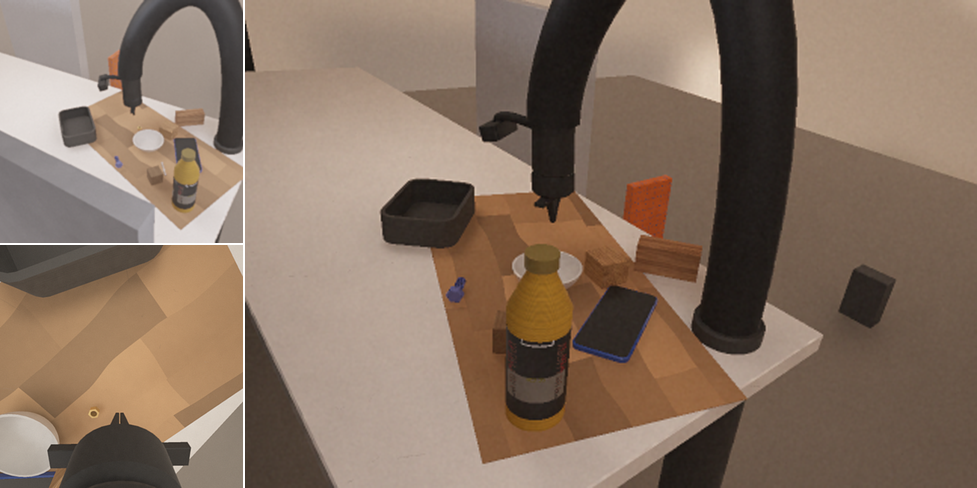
depth of the bowl at (25,443):
17.9 centimeters
estimated 3D distance, the bowl at (25,443) to the nut at (93,414):
10.7 centimeters
the nut at (93,414) z distance from camera:
17.1 centimeters
